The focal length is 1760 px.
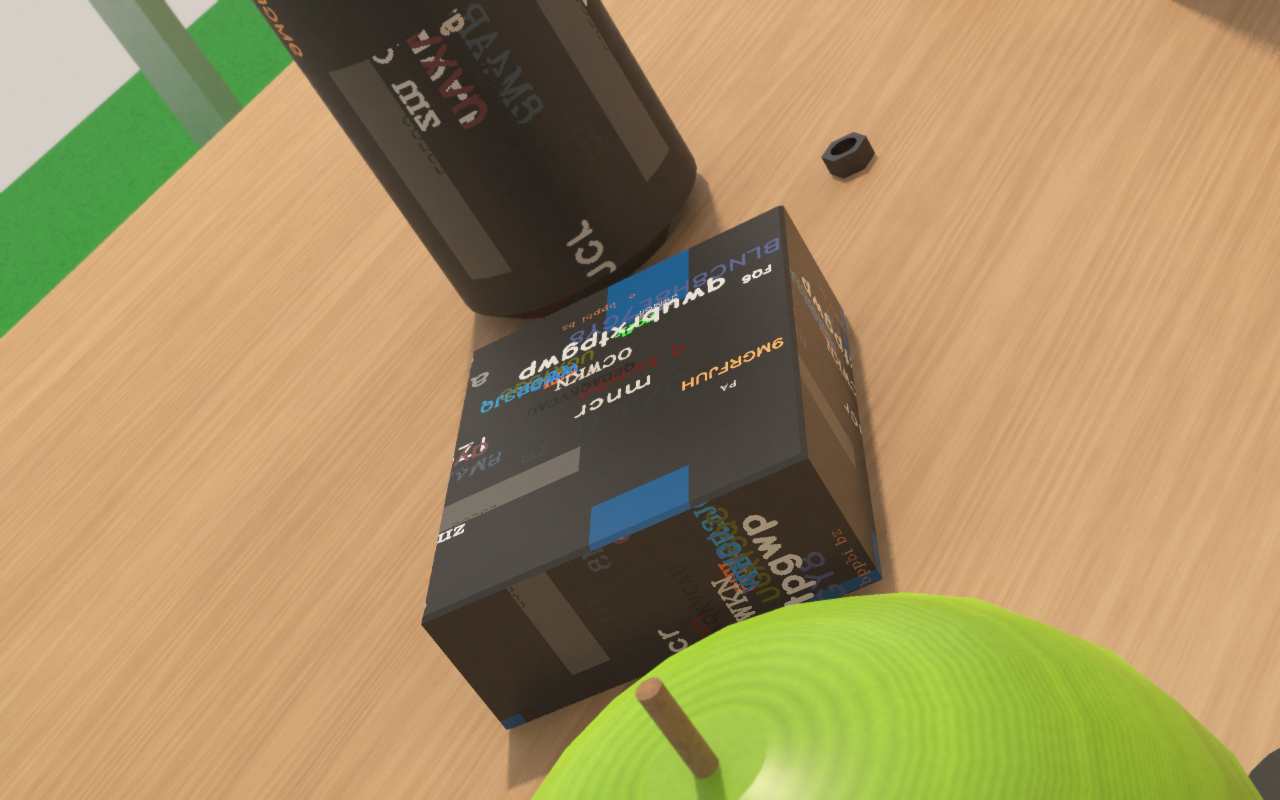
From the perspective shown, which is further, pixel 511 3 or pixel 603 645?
pixel 511 3

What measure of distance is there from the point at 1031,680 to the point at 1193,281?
164mm

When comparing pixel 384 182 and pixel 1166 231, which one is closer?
pixel 1166 231

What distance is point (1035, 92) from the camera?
37.8 cm

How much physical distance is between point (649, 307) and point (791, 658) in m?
0.176

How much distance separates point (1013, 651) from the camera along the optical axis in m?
0.155

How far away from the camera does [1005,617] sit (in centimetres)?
16.3

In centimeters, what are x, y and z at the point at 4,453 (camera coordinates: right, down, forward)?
(-19.4, 1.6, 53.8)

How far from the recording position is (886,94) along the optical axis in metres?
0.415

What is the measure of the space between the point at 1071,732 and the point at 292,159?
1.688 ft

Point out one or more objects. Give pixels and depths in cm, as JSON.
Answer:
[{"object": "box", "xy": [651, 474], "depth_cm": 28.3}]

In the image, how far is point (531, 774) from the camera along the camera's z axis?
28.6cm

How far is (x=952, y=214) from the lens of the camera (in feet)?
1.168

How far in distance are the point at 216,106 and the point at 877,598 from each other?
2327 mm

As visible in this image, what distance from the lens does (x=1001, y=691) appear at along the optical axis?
14.9 centimetres

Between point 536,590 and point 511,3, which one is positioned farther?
point 511,3

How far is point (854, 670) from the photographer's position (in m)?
0.153

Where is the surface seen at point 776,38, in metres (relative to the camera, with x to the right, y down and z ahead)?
(0.037, -0.098, 0.477)
